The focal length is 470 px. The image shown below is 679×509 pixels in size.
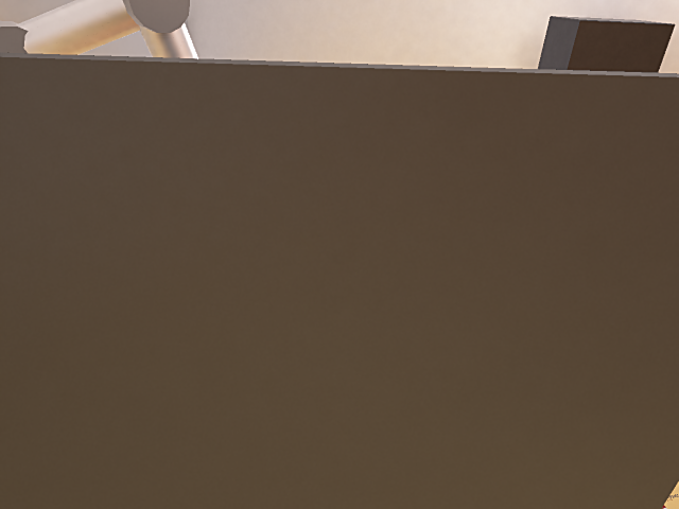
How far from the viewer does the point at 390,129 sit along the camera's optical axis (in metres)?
0.363

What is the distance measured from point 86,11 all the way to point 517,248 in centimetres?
75.6

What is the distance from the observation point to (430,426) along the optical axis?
541 millimetres

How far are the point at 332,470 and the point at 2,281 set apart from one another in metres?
0.393

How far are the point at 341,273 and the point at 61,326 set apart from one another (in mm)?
249

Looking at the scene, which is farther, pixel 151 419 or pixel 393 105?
pixel 151 419

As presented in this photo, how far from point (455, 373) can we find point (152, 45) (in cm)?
71.3

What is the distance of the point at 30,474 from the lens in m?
0.501

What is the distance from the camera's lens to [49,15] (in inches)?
30.17

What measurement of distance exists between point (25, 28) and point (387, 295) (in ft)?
2.502

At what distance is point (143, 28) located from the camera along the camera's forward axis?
78.1 cm

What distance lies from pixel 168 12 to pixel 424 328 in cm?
65.2

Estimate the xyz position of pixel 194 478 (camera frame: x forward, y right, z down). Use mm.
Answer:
(536, -164, 254)

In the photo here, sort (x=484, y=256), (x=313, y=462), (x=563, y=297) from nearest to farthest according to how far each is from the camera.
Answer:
(x=484, y=256) → (x=563, y=297) → (x=313, y=462)

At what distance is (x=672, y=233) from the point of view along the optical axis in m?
0.445

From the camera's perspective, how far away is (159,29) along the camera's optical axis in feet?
2.498

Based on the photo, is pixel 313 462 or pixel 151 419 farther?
pixel 313 462

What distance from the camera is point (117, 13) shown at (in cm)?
75.7

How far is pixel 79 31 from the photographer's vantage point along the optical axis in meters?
0.768

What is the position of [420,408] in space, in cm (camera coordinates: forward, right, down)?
(52.4, 9.0, 17.1)

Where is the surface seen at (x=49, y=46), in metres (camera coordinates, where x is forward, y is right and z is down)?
(0.778, -0.476, -0.342)

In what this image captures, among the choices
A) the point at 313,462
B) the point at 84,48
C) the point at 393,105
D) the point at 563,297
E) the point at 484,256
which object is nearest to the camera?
the point at 393,105

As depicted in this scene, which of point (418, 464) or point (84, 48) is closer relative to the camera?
point (418, 464)
